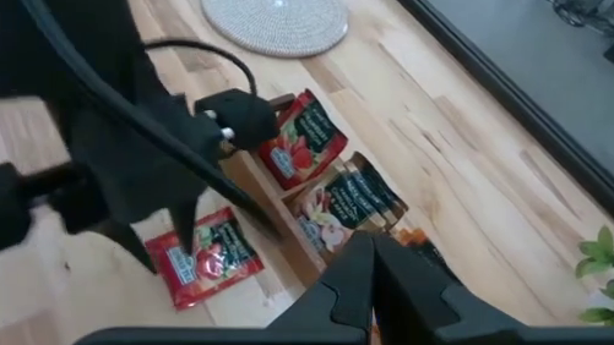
(1) What distance separates the tray at (294, 229) from the camera?
1. 103.7 centimetres 2. 57.1 centimetres 3. 31.4 centimetres
Solution: 3
(2) What's the distance to the point at (224, 233) from the camera position?
1. 16.0 centimetres 2. 7.4 centimetres 3. 34.7 centimetres
Solution: 3
(3) Who is nearer to the camera, the point at (341, 122) or the point at (564, 14)?
1. the point at (564, 14) 2. the point at (341, 122)
Solution: 2
(4) Find the distance between the point at (101, 327) and the camera.
1. 15.0 centimetres 2. 7.7 centimetres 3. 3.9 centimetres 4. 29.3 centimetres
Solution: 4
(5) camera to the point at (324, 245) distance pls
1. 55.6 centimetres 2. 32.5 centimetres
Solution: 2
